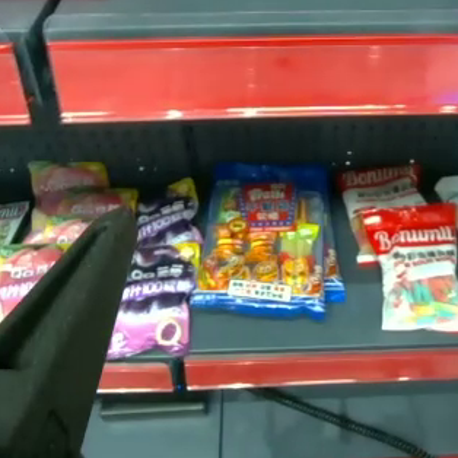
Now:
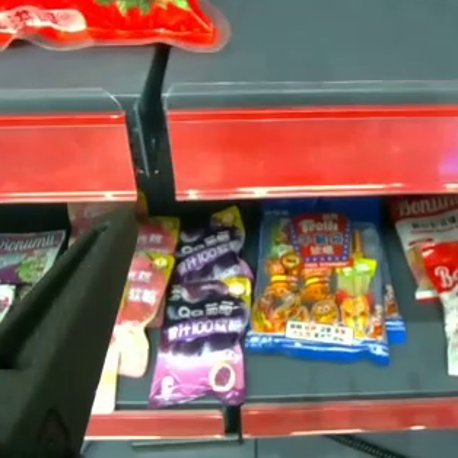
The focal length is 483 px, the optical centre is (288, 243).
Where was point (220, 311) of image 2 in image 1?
[171, 273]
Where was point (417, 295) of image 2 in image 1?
[359, 259]
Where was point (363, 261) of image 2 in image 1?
[306, 226]
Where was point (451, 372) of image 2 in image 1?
[384, 327]
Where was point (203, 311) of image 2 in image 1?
[155, 273]
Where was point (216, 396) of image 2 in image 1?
[162, 349]
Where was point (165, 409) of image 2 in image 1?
[114, 362]
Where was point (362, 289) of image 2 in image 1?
[303, 251]
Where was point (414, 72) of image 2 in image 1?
[268, 11]
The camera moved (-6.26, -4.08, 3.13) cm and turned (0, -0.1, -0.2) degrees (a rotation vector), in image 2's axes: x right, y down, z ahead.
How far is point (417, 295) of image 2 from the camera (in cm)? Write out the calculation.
Match in image 1: (359, 259)
Lens distortion: small
Corrected for the turn = (359, 259) rotated by (0, 0.1, 0.2) degrees = (360, 259)
Disparity in x = 360 - 417 = -57 px
Pixels from centre = 360 - 288 = 72 px
Depth = (focal length * move right - pixels from centre * move ahead) / disparity = (483 * (-6.26) - 72 * 3.13) / (-57) = (-3023.58 - 225.36) / (-57) = -3248.94 / (-57) = 57.0 cm
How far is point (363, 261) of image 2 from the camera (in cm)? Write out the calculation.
Match in image 1: (306, 226)
Lens distortion: small
Corrected for the turn = (306, 226) rotated by (0, 0.1, 0.2) degrees = (307, 226)
Disparity in x = 307 - 363 = -56 px
Pixels from centre = 307 - 288 = 19 px
Depth = (focal length * move right - pixels from centre * move ahead) / disparity = (483 * (-6.26) - 19 * 3.13) / (-56) = (-3023.58 - 59.47) / (-56) = -3083.05 / (-56) = 55.1 cm
